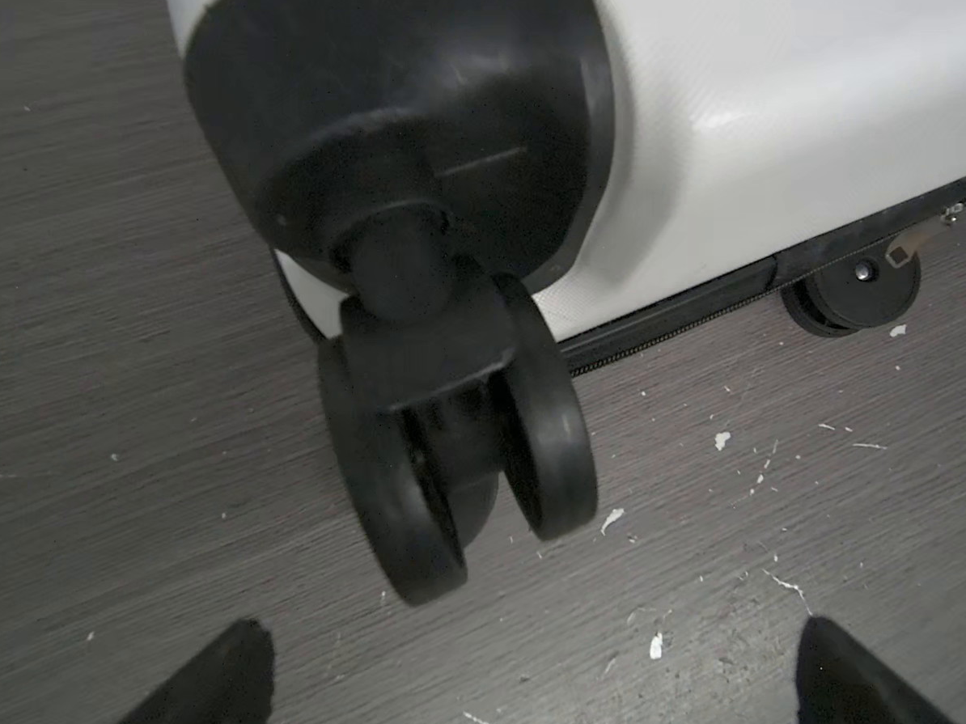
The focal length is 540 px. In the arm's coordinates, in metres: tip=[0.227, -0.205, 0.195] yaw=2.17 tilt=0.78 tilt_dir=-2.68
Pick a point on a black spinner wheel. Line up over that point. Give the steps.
Black spinner wheel: at (546, 448)
Spot straight below the gripper: (467, 577)
Gap right in the image ≈ 0.004 m
Gap up in the image ≈ 0.034 m
Image right, in the arm's axes = (cos(yaw), sin(yaw)) = (cos(2.17), sin(2.17)) = (-0.564, 0.826)
Image up, in the arm's axes = (-sin(yaw), cos(yaw)) = (-0.826, -0.564)
Move = gap right × image right + gap up × image up = 0.004 × (-0.564, 0.826) + 0.034 × (-0.826, -0.564) = (-0.030, -0.016) m
Target = tip + move = (0.227, -0.205) + (-0.030, -0.016) = (0.197, -0.221) m
Distance to move = √((-0.030)² + (-0.016)²) = 0.034 m
Lined up before the move (within 0.02 m)? 0.034 ≥ 0.02, so no
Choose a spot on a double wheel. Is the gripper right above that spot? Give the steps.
Double wheel: at (434, 515)
Spot straight below the gripper: (467, 577)
Gap right in the image ≈ -0.016 m
Gap up in the image ≈ 0.023 m
Image right, in the arm's axes = (cos(yaw), sin(yaw)) = (cos(2.17), sin(2.17)) = (-0.564, 0.826)
Image up, in the arm's axes = (-sin(yaw), cos(yaw)) = (-0.826, -0.564)
Move = gap right × image right + gap up × image up = -0.016 × (-0.564, 0.826) + 0.023 × (-0.826, -0.564) = (-0.010, -0.026) m
Target = tip + move = (0.227, -0.205) + (-0.010, -0.026) = (0.217, -0.231) m
Distance to move = √((-0.010)² + (-0.026)²) = 0.028 m
Lined up (within 0.02 m)? 0.028 ≥ 0.02, so no
